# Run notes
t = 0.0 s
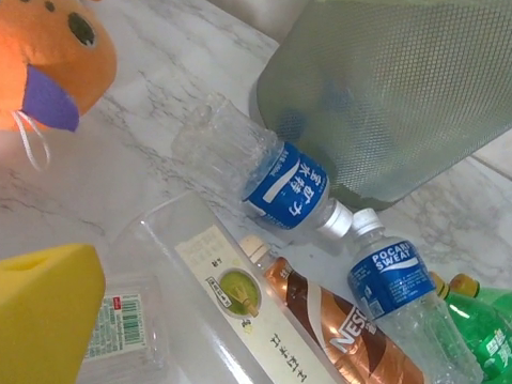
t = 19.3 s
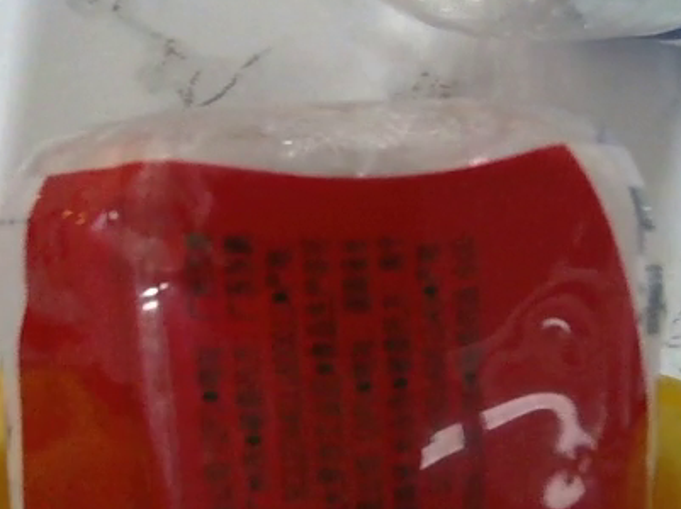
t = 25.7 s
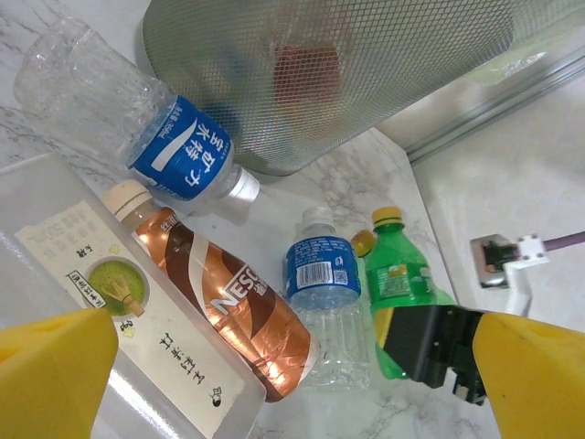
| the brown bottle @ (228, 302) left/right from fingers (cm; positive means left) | 3.9 |
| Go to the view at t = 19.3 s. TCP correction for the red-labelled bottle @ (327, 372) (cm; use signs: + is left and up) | [0.0, 3.1] |
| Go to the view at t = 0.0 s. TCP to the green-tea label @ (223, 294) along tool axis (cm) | 9.1 |
